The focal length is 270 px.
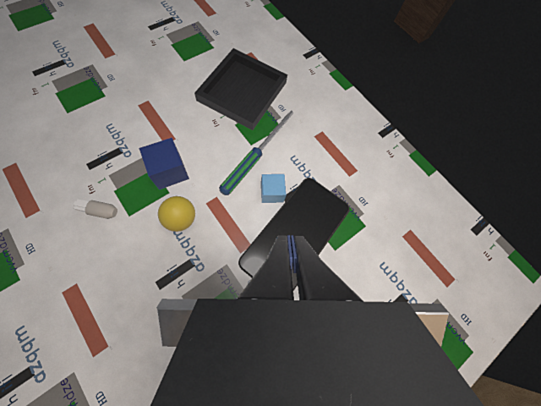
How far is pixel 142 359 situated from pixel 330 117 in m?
0.373

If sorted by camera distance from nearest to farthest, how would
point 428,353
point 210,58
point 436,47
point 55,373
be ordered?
1. point 428,353
2. point 55,373
3. point 210,58
4. point 436,47

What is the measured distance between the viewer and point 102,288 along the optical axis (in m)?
0.285

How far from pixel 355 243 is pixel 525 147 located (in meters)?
1.552

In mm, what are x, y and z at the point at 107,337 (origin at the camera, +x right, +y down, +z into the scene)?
(-164, 136, 270)

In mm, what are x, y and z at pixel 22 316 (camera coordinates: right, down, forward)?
(-251, 115, 270)

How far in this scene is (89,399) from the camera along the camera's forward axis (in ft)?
0.825

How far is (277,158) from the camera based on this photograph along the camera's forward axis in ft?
1.170

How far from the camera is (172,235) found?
0.310 meters

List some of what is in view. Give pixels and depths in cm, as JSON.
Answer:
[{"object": "block", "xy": [273, 188], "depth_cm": 31.1}, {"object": "screwdriver", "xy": [248, 161], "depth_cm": 33.3}, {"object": "ball", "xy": [176, 213], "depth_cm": 28.0}, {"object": "tray", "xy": [241, 88], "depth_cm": 38.8}, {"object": "phone", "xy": [298, 218], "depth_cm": 32.1}, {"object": "plug", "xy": [95, 208], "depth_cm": 30.0}]

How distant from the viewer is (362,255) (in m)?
0.320

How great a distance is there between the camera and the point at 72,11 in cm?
41.7

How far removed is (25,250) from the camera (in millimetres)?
292

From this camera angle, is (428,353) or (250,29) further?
(250,29)

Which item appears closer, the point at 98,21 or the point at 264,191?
the point at 264,191

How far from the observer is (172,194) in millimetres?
328

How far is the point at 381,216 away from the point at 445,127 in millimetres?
1278

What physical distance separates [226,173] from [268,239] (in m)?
0.102
